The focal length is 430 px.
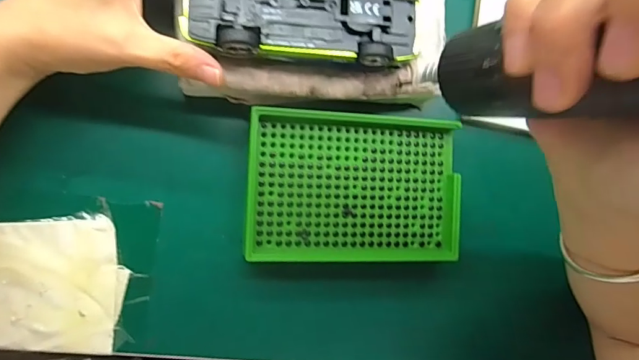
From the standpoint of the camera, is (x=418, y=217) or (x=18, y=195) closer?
(x=18, y=195)

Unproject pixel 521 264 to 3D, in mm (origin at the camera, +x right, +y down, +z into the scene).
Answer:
(148, 62, 320)

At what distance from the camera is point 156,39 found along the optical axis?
0.205 metres

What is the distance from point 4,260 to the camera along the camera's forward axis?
0.237 m

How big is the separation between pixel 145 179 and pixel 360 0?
0.162 metres

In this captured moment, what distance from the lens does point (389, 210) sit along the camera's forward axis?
0.922 feet

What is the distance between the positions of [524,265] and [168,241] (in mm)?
251

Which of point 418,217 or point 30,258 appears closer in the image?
point 30,258

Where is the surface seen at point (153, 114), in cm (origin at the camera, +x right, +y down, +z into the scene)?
(-9.9, -4.0, 25.5)

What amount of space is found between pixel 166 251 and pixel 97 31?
129 millimetres

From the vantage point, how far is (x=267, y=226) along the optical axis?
10.34 inches

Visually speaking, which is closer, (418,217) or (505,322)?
(418,217)

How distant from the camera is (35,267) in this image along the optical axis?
9.48 inches

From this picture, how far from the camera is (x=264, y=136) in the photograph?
10.33 inches

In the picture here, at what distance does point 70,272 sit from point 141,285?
0.039 metres

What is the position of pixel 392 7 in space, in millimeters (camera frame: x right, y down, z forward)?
(41, -96, 238)

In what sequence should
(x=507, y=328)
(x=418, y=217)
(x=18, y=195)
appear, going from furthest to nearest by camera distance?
(x=507, y=328), (x=418, y=217), (x=18, y=195)

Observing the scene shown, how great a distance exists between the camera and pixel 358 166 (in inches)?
10.87

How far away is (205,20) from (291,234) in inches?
5.18

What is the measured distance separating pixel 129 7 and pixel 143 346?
0.626 ft

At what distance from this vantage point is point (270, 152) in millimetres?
264

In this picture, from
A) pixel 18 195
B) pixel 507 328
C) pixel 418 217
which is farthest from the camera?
pixel 507 328

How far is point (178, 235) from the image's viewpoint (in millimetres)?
261
